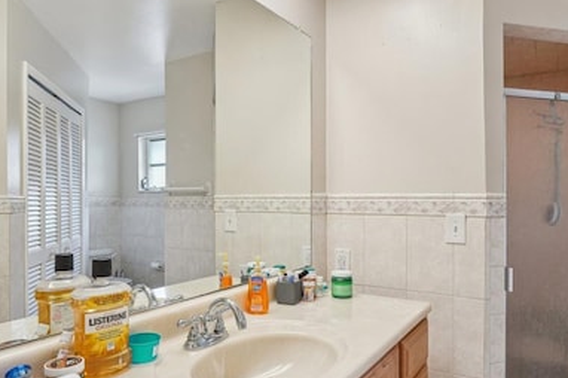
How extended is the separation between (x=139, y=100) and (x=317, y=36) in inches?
39.7

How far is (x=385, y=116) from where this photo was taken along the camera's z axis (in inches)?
69.8

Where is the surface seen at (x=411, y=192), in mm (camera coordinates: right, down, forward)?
(535, 17, 1709)

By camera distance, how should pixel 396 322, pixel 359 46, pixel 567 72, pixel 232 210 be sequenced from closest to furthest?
pixel 396 322 < pixel 232 210 < pixel 359 46 < pixel 567 72

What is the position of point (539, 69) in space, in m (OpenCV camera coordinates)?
(1.79, -0.84, 2.85)

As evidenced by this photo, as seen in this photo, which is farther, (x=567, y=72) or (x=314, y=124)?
(x=567, y=72)

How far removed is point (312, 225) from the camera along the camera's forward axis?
183cm

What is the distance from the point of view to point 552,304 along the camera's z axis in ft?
5.87

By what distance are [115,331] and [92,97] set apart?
0.59 m

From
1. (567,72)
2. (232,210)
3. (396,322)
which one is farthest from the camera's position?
(567,72)

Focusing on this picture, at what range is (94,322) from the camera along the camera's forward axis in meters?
0.88

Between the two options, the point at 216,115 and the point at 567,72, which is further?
the point at 567,72

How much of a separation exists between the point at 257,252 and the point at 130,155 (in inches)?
26.2

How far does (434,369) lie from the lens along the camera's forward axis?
1675 mm

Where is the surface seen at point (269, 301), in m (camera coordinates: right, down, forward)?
(-0.05, 0.41, 1.51)

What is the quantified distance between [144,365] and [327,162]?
4.02 feet

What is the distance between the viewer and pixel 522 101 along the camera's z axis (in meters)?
1.76

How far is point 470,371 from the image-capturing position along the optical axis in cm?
160

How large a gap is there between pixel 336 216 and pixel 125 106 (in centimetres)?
107

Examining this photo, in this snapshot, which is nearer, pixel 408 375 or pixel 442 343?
pixel 408 375

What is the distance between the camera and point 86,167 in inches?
41.3

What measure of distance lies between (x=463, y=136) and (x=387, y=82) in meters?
0.40

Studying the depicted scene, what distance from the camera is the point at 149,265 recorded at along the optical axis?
46.2 inches
